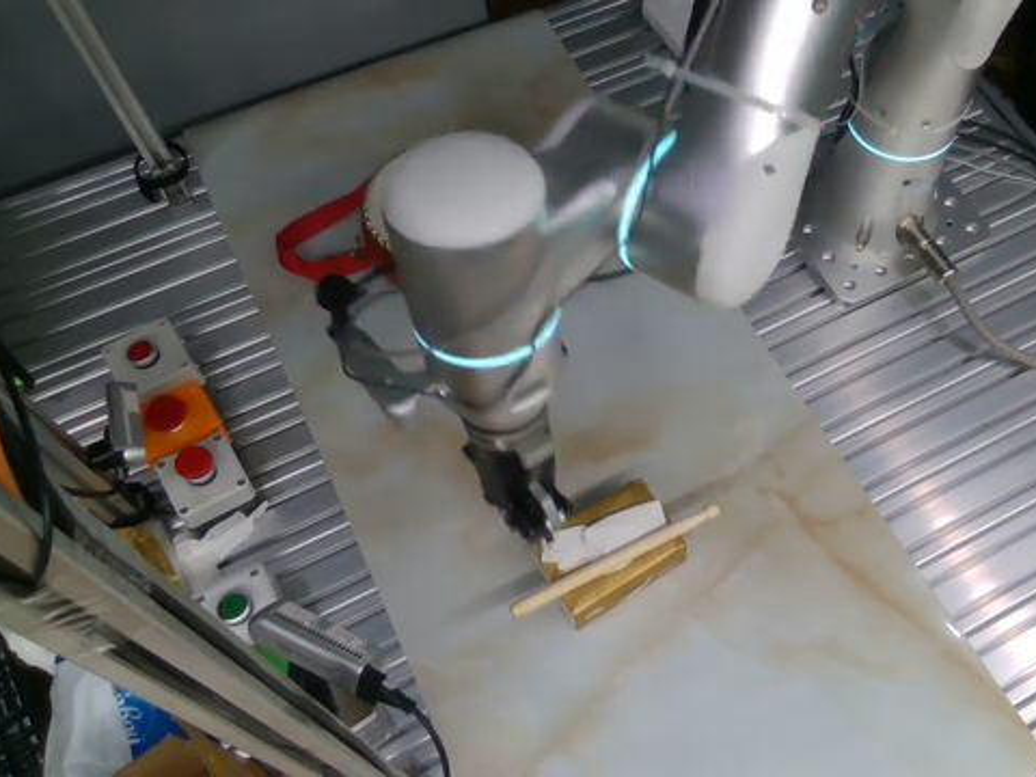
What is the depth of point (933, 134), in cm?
105.4
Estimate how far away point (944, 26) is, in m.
0.919
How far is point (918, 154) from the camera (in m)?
1.077
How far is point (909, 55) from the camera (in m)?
0.970
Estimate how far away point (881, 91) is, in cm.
102.0
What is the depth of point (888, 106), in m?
1.027
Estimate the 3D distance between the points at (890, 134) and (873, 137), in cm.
2.1
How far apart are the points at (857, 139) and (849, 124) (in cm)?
2.1
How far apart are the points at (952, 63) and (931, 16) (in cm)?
6.1
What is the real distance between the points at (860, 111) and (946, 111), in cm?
9.0
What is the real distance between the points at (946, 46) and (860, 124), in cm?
15.0
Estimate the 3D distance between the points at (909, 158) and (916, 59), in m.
0.135
